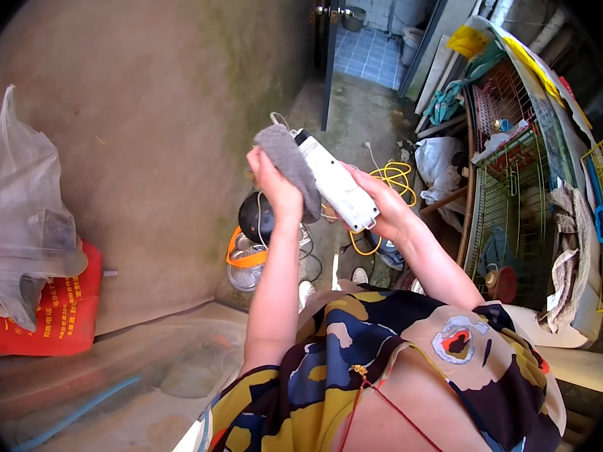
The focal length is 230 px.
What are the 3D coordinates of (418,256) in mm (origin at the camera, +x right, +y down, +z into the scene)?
(177, 44, 319)

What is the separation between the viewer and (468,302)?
0.274m

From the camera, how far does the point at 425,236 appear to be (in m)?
0.308

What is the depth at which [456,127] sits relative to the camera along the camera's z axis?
1.416 meters

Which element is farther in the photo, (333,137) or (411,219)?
(333,137)

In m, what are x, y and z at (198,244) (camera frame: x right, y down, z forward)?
(-0.442, 0.075, 0.927)

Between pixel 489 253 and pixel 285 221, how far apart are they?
78.8cm

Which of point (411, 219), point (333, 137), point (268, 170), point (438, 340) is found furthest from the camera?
point (333, 137)

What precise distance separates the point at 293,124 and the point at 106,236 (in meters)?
1.311

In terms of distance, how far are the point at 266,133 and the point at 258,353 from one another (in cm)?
34.1

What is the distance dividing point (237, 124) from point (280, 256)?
0.784 meters

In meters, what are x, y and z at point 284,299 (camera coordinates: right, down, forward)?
(-0.027, 0.117, 0.356)

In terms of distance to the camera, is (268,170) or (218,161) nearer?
(268,170)

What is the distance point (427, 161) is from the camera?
4.240 ft

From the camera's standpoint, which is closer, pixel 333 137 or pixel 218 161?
pixel 218 161

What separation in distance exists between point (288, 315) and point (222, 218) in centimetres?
86.2

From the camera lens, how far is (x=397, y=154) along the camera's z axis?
1521mm

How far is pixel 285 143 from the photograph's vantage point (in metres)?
0.336

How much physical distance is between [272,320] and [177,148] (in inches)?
22.61

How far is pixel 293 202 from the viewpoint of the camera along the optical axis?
1.164 ft

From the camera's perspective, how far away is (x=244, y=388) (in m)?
0.227

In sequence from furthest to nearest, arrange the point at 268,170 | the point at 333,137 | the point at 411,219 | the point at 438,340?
1. the point at 333,137
2. the point at 268,170
3. the point at 411,219
4. the point at 438,340

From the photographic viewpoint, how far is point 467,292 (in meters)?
0.281
